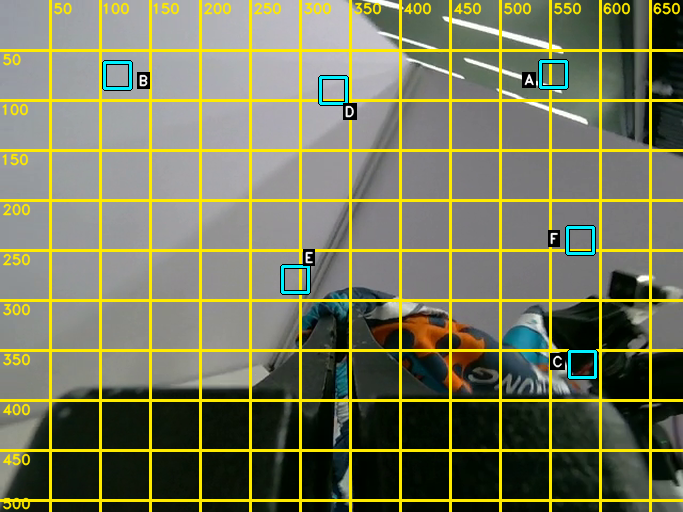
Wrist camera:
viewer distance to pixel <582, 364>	49.6 cm
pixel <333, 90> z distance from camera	89.7 cm
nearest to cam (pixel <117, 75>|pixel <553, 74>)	pixel <117, 75>
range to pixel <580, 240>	84.3 cm
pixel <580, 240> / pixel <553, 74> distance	280.6 cm
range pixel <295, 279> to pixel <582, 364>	79.3 cm
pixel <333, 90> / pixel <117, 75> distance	44.2 cm
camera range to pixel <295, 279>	116.3 cm
